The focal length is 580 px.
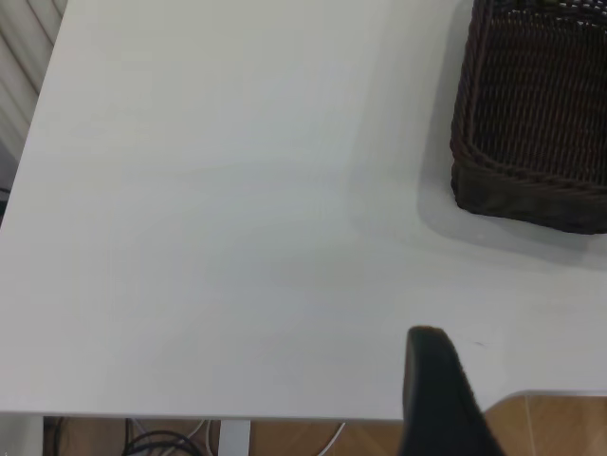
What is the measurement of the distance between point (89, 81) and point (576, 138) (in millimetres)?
476

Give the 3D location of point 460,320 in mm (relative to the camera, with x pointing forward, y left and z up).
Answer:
(483, -125, -71)

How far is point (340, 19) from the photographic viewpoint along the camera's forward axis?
627mm

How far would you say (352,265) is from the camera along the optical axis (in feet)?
1.66

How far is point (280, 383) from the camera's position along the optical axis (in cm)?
46.2

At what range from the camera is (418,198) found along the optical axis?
0.53 m

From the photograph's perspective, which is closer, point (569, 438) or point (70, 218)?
point (70, 218)

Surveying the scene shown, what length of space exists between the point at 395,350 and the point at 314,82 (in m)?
0.28

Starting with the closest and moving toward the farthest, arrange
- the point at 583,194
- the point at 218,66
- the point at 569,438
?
the point at 583,194
the point at 218,66
the point at 569,438

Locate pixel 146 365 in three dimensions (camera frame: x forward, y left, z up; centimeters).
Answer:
(47.0, 13.1, -10.5)

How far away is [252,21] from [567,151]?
346 mm

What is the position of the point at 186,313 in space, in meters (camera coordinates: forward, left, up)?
(0.488, 0.104, -0.066)

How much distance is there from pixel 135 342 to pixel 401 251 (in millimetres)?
238

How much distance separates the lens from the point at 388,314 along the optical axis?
485 mm

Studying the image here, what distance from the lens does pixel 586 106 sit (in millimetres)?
555

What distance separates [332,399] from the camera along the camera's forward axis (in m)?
0.46

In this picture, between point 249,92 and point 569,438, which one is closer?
point 249,92

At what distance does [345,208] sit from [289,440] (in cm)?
66.3

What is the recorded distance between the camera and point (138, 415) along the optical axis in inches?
17.87

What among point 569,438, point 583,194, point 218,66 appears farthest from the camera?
point 569,438

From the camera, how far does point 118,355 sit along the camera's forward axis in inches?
18.65

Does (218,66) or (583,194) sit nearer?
(583,194)

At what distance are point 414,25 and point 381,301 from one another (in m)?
0.31
